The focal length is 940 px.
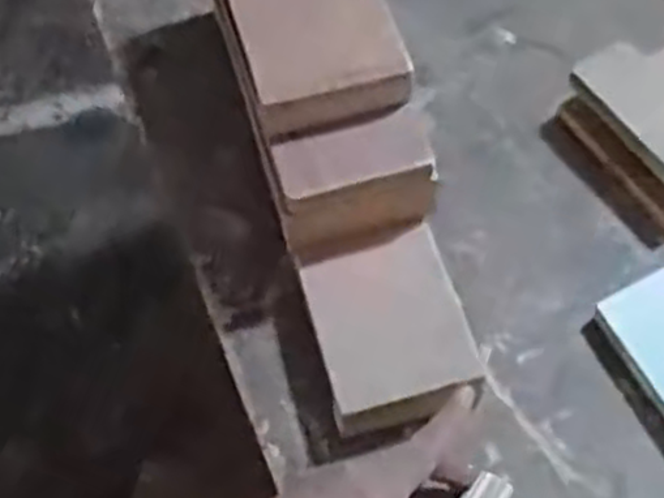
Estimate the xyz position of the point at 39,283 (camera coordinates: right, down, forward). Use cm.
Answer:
(-51.7, 6.3, 169.2)

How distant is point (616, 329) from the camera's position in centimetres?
53.1

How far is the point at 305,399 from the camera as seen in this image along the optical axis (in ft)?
1.739

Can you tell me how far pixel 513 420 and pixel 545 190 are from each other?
0.158 m

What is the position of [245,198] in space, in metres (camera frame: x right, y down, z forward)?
(-0.056, -0.032, 0.622)

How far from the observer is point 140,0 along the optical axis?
2.351 feet

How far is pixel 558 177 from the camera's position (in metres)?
0.598

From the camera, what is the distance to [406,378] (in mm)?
497

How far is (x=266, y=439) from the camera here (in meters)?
0.519

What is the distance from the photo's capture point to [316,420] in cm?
51.9

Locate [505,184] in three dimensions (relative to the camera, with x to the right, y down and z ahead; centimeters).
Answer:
(11.1, -4.1, 60.1)

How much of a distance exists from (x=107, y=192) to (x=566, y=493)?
53.09 inches

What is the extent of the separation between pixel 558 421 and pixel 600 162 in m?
0.180

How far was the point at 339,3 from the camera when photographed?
526mm

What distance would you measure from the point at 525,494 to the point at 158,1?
448mm

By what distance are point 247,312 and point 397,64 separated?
17.3 cm

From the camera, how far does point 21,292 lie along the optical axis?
1.692 meters
